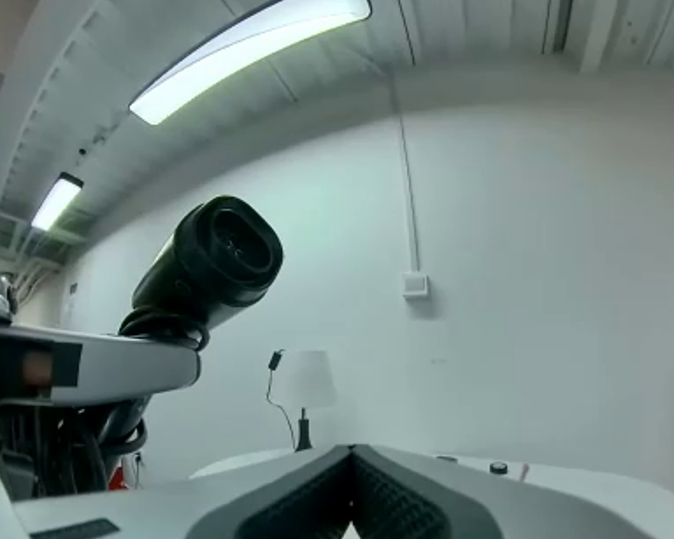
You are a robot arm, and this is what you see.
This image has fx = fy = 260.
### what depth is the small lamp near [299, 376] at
The small lamp near [299, 376] sits about 73.5 cm away.

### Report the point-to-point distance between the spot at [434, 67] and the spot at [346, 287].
It's about 128.6 cm.

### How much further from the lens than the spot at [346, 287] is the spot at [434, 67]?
Looks like 21.3 cm.

